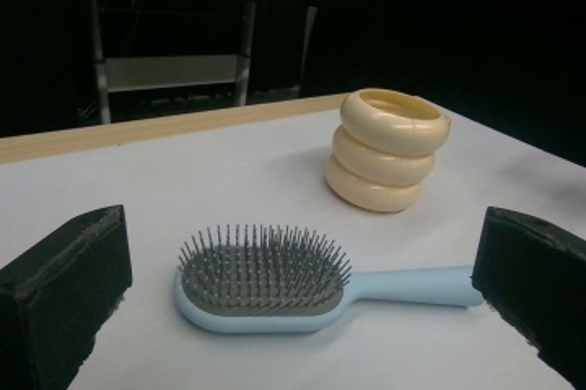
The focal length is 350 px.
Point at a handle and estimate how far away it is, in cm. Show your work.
Position in the image: (437, 286)
Edge pixels: (416, 270), (416, 301)
Span in pixels = 301 - 270 = 31 px
Actual span ≈ 2.2 cm
Distance from the camera = focal length * actual span / span in pixels = 350 * 2.2 / 31 = 24.8 cm
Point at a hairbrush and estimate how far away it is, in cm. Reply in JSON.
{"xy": [266, 280], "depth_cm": 22.6}
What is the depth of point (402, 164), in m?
0.321
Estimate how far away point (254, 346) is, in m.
0.219
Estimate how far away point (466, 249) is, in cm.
33.3
